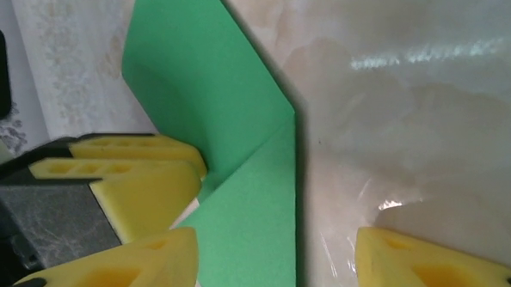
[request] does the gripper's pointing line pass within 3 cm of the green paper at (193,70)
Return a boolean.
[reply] false
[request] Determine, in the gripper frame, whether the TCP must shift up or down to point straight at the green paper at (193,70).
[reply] It's up in the gripper's frame.
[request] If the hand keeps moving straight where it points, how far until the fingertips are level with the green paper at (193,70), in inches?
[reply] About 2.6 in along the axis.
